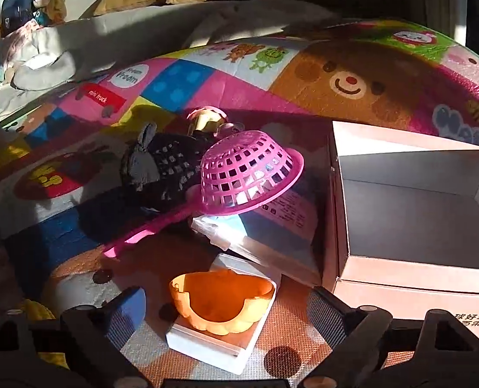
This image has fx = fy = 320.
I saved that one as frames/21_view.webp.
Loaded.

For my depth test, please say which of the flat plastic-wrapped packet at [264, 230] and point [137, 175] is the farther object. Point [137, 175] lies farther out.
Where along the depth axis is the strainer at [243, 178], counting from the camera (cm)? Around 19.8 cm.
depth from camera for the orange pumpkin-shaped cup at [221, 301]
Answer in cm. The orange pumpkin-shaped cup at [221, 301] sits about 16.9 cm away.
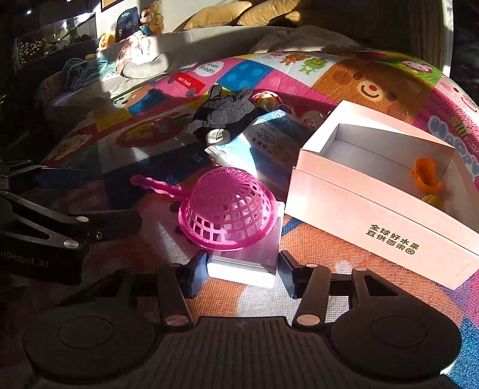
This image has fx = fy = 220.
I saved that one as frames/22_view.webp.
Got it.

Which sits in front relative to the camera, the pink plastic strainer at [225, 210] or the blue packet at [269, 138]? Should be the pink plastic strainer.
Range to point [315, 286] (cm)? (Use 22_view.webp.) Close to 7.7 cm.
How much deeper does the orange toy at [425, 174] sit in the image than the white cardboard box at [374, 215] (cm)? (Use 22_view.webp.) Roughly 8.2 cm.
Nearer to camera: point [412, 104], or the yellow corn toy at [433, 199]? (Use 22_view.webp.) The yellow corn toy at [433, 199] is closer to the camera.
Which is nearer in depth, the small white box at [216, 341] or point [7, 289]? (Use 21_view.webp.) The small white box at [216, 341], it seems.
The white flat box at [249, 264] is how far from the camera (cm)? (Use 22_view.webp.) About 13.3 cm.
